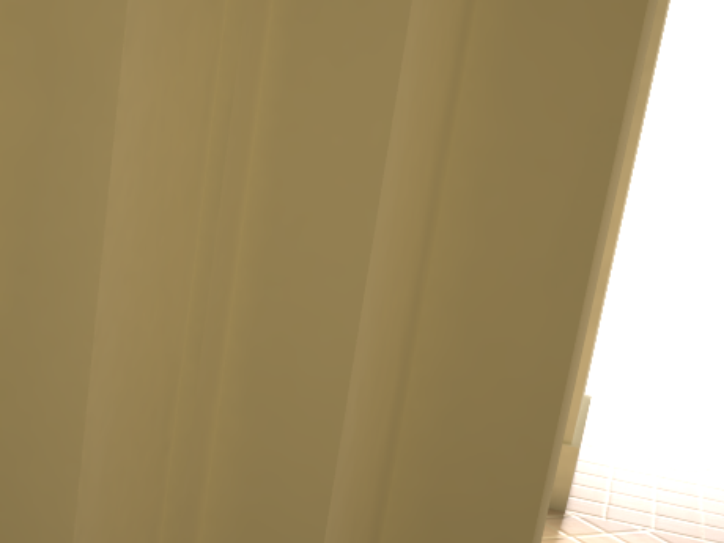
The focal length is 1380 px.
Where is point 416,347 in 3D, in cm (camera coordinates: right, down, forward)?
(16, 23, 416)

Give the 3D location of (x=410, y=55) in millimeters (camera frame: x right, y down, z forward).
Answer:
(99, -464, 3140)

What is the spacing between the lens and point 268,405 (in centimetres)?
322

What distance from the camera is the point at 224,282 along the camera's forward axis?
10.2 ft

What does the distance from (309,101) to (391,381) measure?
0.98 m

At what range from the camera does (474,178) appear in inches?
160

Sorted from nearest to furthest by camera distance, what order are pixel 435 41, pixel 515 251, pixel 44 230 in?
1. pixel 44 230
2. pixel 435 41
3. pixel 515 251

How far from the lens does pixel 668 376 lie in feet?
43.3

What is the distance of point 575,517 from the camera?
861 centimetres

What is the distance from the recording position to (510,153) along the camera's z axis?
13.2 feet

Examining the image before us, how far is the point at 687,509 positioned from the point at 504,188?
567cm

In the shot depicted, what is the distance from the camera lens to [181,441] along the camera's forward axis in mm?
3057

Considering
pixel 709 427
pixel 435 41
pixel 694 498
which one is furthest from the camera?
pixel 709 427

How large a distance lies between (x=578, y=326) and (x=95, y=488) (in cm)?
186

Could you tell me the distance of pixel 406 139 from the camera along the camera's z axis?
3.30 metres

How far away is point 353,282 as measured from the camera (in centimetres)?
314

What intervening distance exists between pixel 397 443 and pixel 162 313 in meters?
1.50

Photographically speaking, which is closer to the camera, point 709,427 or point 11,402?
point 11,402

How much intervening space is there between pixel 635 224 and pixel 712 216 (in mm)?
4197

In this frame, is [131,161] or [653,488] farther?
[653,488]

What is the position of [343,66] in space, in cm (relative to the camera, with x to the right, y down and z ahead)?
(-4, -44, 309)

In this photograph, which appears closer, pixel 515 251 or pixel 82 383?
pixel 82 383

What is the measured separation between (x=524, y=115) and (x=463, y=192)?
0.27 metres
